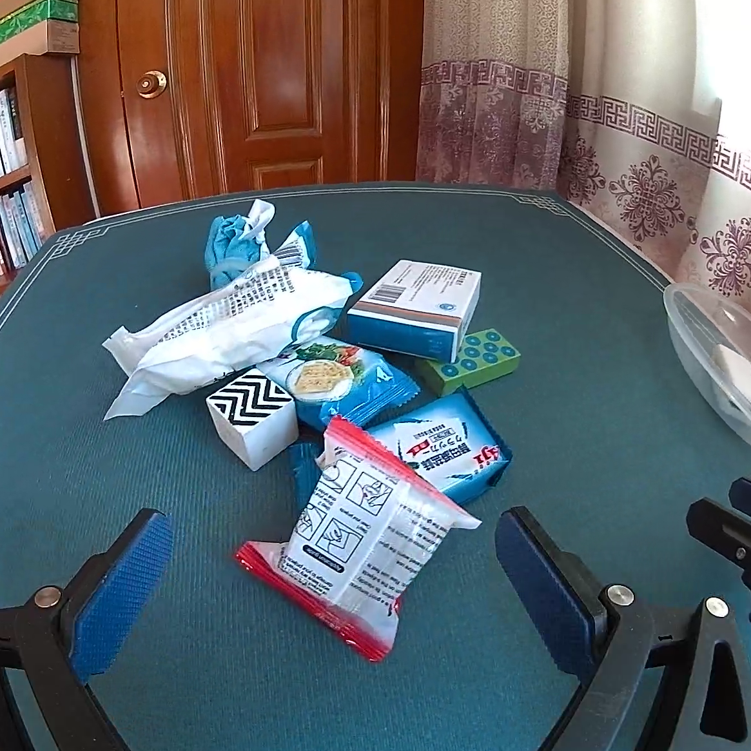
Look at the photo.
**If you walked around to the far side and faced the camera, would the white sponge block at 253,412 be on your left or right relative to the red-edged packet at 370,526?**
Right.

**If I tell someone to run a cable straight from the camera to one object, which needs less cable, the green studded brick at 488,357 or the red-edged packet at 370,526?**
The red-edged packet.

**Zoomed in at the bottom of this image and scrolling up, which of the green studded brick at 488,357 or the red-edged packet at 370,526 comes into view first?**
The red-edged packet.

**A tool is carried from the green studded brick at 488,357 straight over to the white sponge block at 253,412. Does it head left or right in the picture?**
Left.

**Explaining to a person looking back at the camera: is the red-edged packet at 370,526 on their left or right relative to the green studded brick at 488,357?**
Right.

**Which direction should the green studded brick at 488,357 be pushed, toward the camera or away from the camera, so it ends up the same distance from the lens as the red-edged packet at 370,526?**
Toward the camera.

